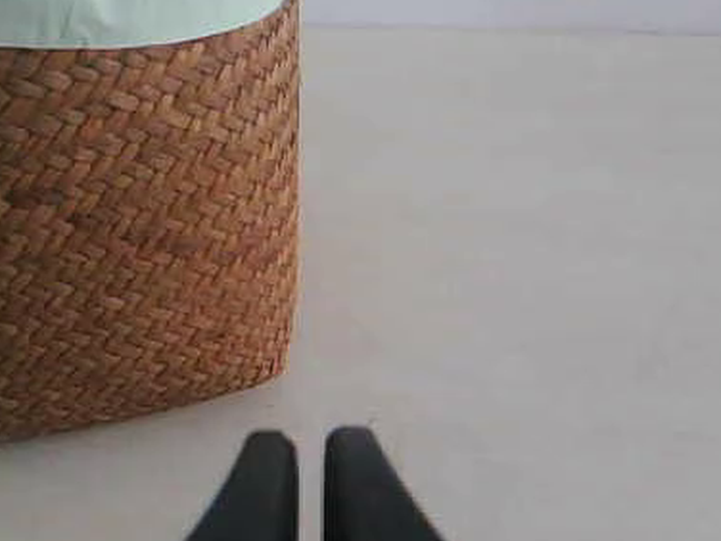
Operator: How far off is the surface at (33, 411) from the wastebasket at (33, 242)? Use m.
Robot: 0.077 m
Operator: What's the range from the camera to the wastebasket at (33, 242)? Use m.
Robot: 0.278 m
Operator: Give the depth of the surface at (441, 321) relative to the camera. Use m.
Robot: 0.408 m
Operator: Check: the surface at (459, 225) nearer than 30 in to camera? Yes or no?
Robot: yes
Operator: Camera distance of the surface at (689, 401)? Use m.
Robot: 0.373 m
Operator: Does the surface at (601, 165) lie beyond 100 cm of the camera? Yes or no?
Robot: no
